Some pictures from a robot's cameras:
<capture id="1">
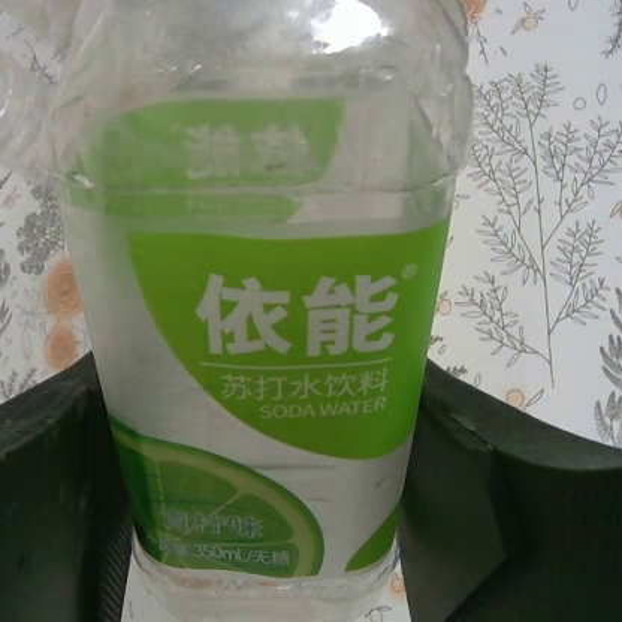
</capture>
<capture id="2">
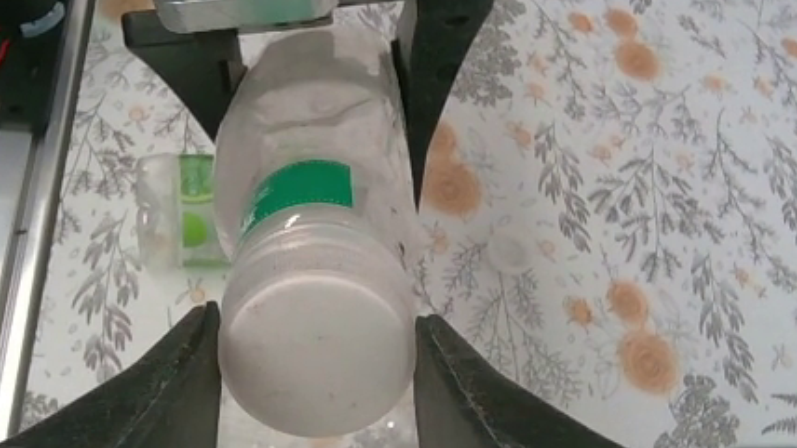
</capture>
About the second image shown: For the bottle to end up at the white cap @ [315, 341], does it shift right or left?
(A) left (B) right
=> (B)
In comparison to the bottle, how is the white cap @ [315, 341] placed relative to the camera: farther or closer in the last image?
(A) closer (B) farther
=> (A)
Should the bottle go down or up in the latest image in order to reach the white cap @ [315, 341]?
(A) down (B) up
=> (A)
